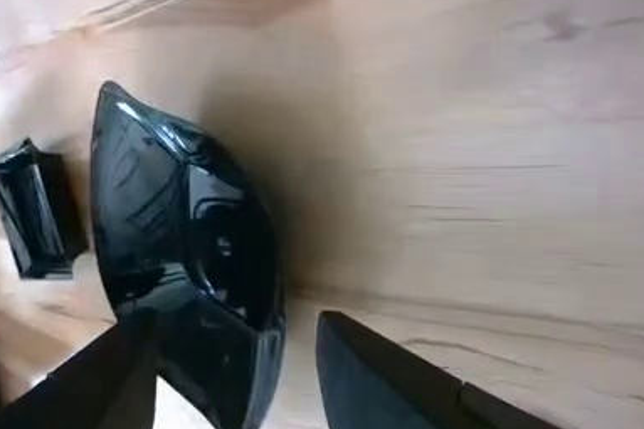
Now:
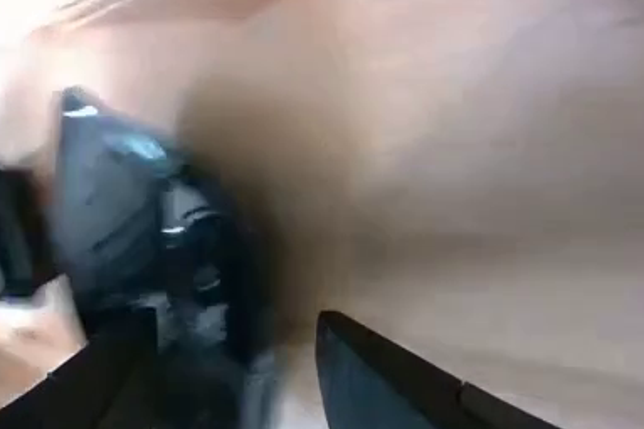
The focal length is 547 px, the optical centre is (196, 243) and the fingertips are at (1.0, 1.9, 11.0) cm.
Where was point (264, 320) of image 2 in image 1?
[276, 285]
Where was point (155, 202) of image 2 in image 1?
[182, 182]
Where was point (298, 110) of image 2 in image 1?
[307, 104]
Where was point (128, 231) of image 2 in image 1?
[157, 207]
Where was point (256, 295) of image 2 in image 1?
[270, 263]
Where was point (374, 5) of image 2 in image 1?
[368, 19]
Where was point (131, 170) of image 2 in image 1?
[162, 154]
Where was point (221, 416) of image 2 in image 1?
[237, 363]
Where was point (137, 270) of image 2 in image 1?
[162, 239]
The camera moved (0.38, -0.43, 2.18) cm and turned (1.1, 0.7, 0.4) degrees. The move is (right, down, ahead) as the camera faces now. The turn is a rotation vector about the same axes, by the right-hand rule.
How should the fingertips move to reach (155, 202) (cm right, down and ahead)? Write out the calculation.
Same point in image 1: (182, 182)
Lens distortion: small
Corrected for the turn = (182, 182) rotated by (-1.1, -0.7, -0.4) degrees = (175, 193)
Disparity in x = 175 - 155 = 20 px
Pixels from centre = 175 - 196 = -21 px
Depth = (focal length * move right - pixels from centre * move ahead) / disparity = (547 * 0.38 - (-21) * 2.18) / 20 = (207.86 - (-45.78)) / 20 = 253.64 / 20 = 12.7 cm
Right of the camera = (x - centre x) * depth / focal length = (155 - 196) * 12.7 / 547 = -1.0 cm
Down from the camera = (y - centre y) * depth / focal length = (202 - 243) * 12.7 / 547 = -1.0 cm
Offset = (right, down, depth) - fingertips = (-1.0, -1.0, 12.7) - (1.0, 1.9, 11.0) = (-2.0, -2.9, 1.7) cm
Between the fingers? no
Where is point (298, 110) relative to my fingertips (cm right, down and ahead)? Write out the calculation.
Same point in image 1: (307, 104)
Lens distortion: small
Corrected for the turn = (307, 104) rotated by (-1.1, -0.7, -0.4) degrees = (299, 115)
Disparity in y = 115 - 110 = 5 px, too small to triangulate
Estimated depth ~ 10.9 cm
Right of the camera = (x - centre x) * depth / focal length = (298 - 196) * 10.9 / 547 = 2.0 cm
Down from the camera = (y - centre y) * depth / focal length = (110 - 243) * 10.9 / 547 = -2.7 cm
Offset = (right, down, depth) - fingertips = (2.0, -2.7, 10.9) - (1.0, 1.9, 11.0) = (1.0, -4.6, -0.1) cm
Between the fingers? no
